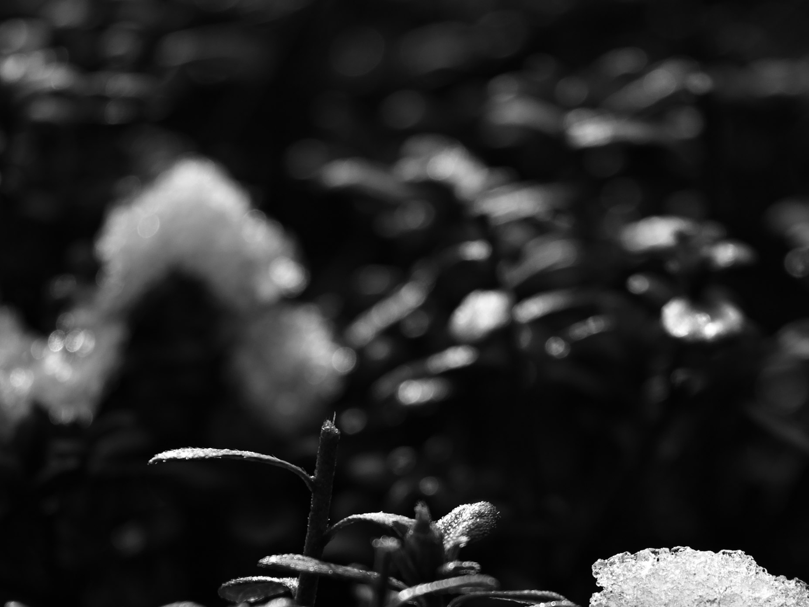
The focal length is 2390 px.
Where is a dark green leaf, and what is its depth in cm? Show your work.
Position in the image: (231, 457)
Edge pixels: (148, 459), (308, 474)
Apparent size = sqrt((308 - 148)**2 + (474 - 459)**2) = 161 px
Actual size ~ 2.1 cm
Distance = focal length * actual size / apparent size = 2390 * 2.1 / 161 = 31.2 cm
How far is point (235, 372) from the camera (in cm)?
39.4
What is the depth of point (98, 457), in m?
0.363
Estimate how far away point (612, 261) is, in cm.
39.9
